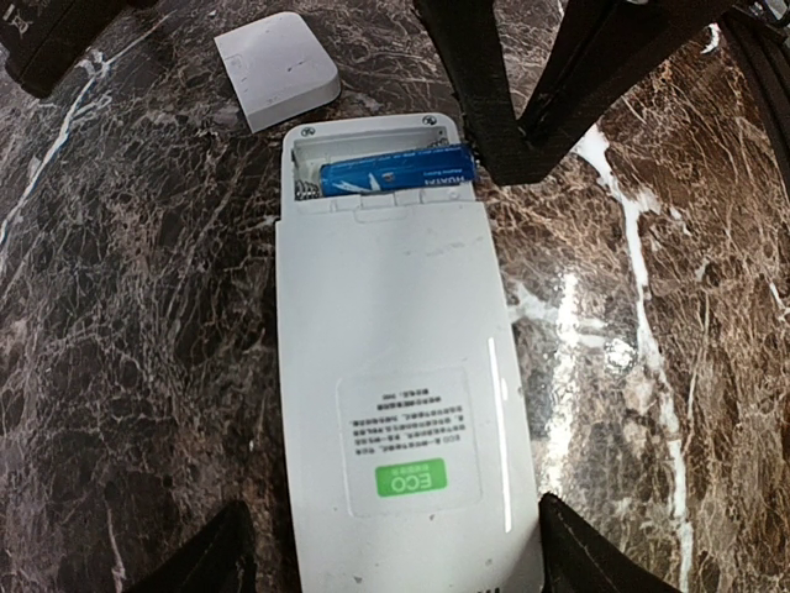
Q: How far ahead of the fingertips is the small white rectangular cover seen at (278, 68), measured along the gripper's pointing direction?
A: 89 mm
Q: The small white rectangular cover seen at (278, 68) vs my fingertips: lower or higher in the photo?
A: higher
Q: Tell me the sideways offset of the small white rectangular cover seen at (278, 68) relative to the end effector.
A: left: 40 mm
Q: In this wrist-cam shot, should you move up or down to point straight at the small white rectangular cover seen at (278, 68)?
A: up
